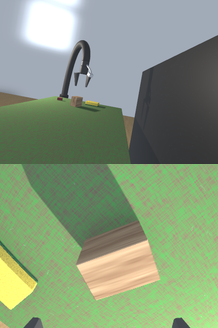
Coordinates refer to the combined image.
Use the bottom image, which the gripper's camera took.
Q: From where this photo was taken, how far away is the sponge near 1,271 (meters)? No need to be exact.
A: Somewhere near 0.25 m.
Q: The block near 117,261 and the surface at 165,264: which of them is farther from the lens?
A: It would be the surface at 165,264.
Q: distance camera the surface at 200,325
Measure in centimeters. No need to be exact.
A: It's 33 cm away.
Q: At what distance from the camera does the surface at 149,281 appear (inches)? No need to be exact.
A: The camera is 8 in from the surface at 149,281.
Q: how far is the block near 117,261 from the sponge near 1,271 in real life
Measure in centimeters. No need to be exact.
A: About 18 cm apart.
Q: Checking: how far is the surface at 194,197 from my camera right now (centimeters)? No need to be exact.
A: Close to 23 cm.
